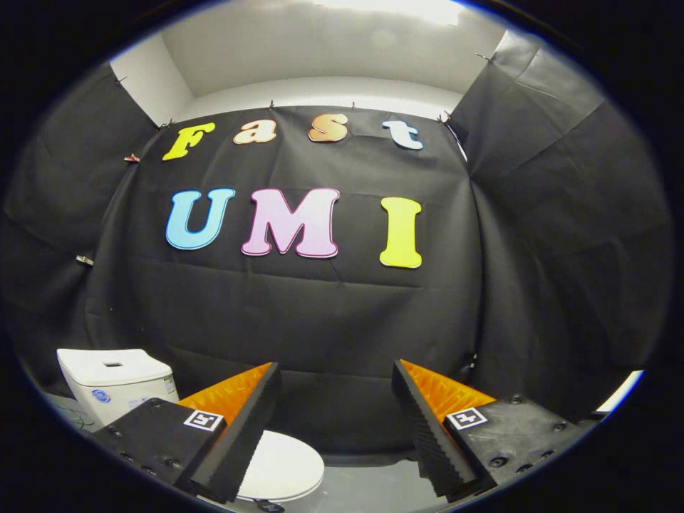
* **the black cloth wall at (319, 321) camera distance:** 77 centimetres
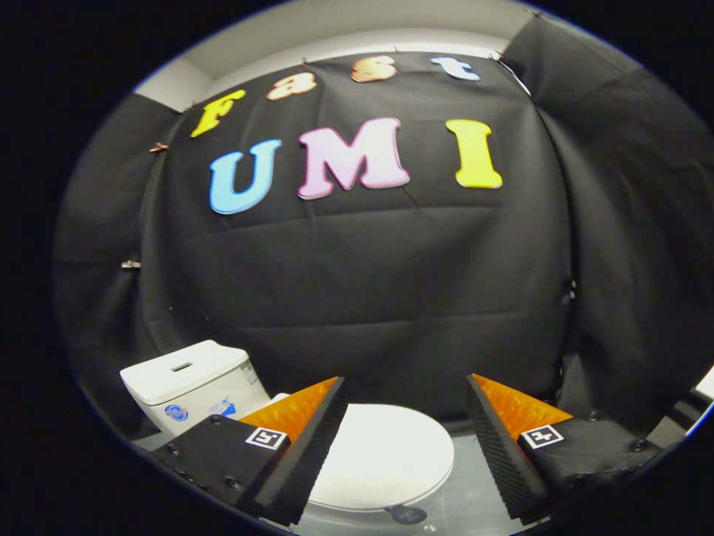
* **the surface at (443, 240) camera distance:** 70 centimetres
